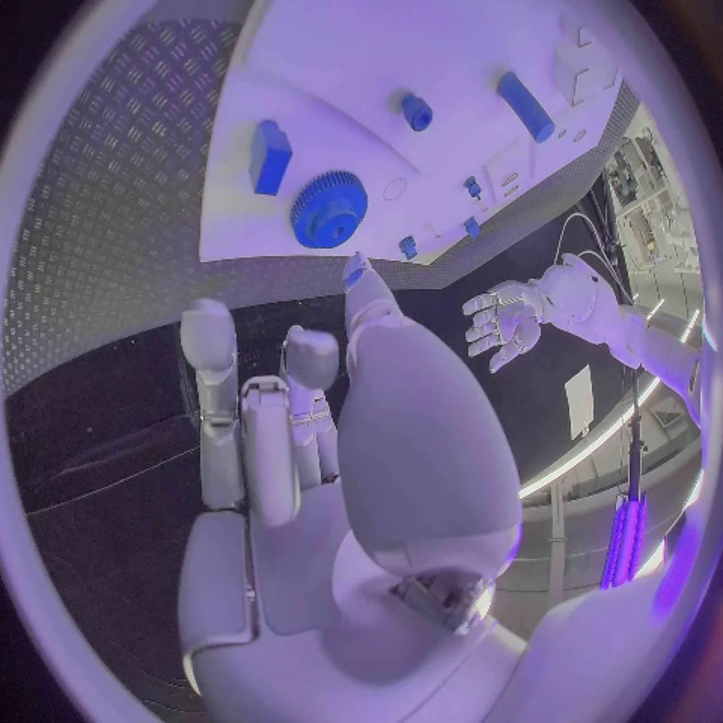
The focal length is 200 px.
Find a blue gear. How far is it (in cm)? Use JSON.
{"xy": [330, 210], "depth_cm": 12.6}
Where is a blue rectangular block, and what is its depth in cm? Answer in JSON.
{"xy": [270, 151], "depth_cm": 6.3}
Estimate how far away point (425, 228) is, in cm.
24.5
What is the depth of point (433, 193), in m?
0.18
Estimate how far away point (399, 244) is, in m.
0.25
